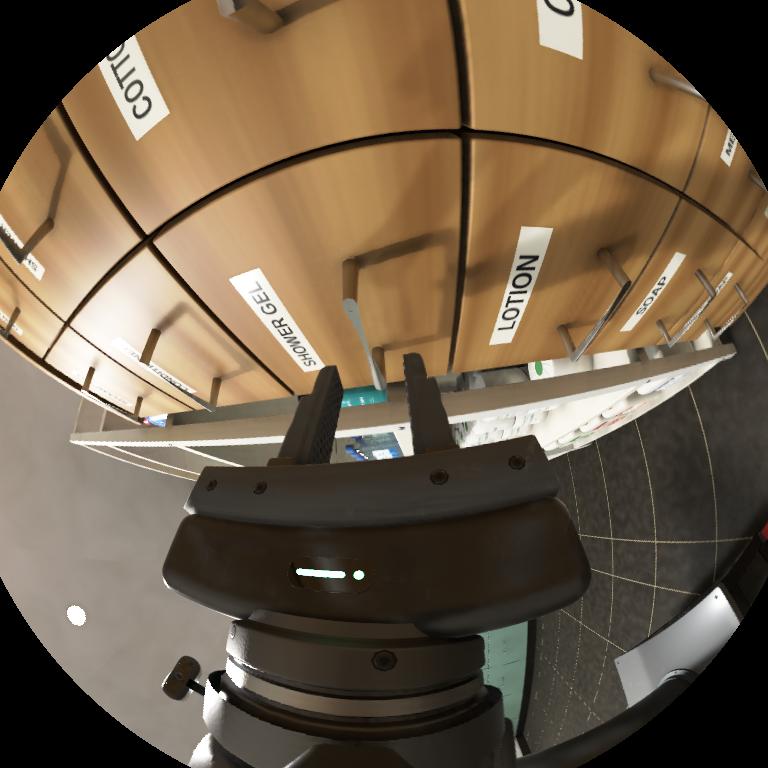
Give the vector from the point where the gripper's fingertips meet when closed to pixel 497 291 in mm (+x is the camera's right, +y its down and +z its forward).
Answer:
(84, -57, 3)

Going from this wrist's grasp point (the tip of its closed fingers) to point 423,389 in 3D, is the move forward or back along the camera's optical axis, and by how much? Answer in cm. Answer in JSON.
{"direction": "back", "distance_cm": 4.1}

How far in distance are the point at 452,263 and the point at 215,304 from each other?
154 mm

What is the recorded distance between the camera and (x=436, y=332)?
0.197m

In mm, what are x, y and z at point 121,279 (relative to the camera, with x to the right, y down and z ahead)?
(-175, -70, 98)

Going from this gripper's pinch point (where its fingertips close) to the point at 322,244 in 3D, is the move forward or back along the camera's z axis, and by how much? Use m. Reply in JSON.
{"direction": "back", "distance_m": 0.036}

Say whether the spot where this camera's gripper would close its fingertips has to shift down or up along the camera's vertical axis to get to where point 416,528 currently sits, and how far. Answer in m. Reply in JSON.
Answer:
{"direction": "down", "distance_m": 0.038}

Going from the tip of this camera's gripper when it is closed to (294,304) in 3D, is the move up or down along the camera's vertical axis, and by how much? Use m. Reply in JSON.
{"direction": "up", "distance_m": 0.045}

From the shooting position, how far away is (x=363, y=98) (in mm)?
54

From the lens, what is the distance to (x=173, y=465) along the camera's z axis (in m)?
0.592

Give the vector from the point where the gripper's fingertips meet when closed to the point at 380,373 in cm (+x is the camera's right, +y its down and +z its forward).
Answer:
(0.5, -0.1, 2.7)

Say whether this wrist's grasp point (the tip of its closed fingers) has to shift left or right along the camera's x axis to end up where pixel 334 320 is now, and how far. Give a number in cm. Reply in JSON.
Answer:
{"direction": "left", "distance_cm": 2.7}

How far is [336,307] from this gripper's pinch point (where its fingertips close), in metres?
0.051

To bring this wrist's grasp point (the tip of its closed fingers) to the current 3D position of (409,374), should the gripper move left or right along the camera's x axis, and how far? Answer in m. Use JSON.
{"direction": "right", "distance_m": 0.020}

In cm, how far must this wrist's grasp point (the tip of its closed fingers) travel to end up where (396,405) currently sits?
12.8

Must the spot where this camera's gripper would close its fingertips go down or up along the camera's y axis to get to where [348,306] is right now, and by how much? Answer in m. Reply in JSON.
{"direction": "up", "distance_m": 0.031}

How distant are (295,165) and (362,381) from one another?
205 mm

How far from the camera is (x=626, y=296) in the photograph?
0.153 m

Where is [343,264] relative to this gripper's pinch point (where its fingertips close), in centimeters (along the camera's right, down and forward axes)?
(-1.5, -5.8, -2.5)

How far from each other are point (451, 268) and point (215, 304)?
154 mm
